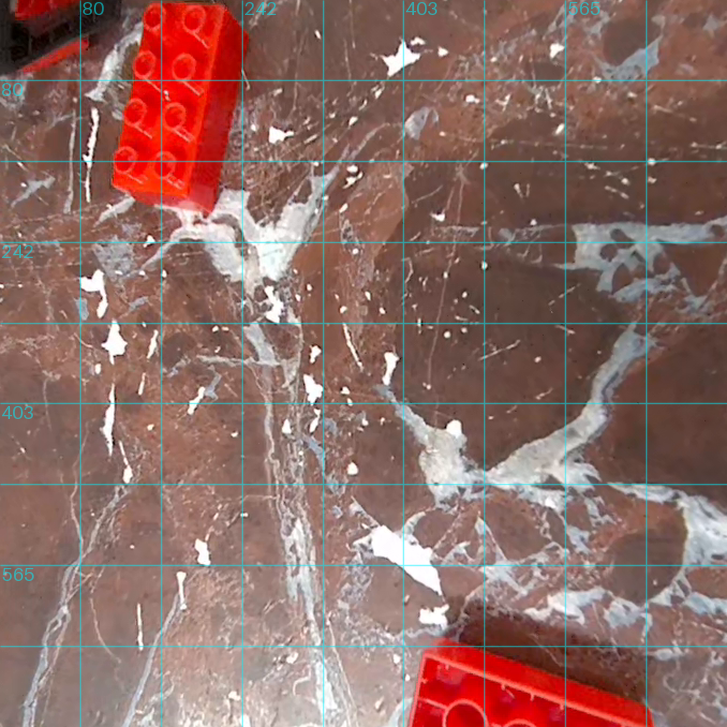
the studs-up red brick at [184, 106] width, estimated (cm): 3.6
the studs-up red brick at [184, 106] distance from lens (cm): 24.7
